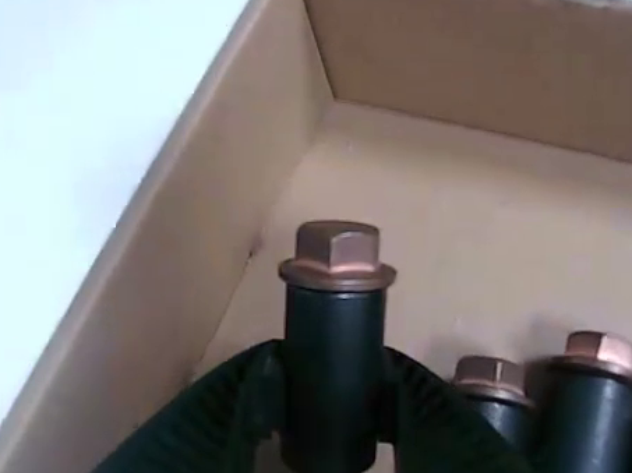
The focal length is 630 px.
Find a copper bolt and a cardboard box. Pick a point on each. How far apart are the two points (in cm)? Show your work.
Copper bolt: at (336, 251), depth ≈ 12.1 cm
Cardboard box: at (564, 159), depth ≈ 20.1 cm
Offset across the image ≈ 7.8 cm
Depth offset = 20.1 − 12.1 = 8.0 cm
Distance = √(offset across the image² + depth offset²) = √(7.8² + 8.0²) = 11.2 cm
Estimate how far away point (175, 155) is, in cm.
16.1
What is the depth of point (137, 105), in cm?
23.8
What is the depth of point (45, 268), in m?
0.204
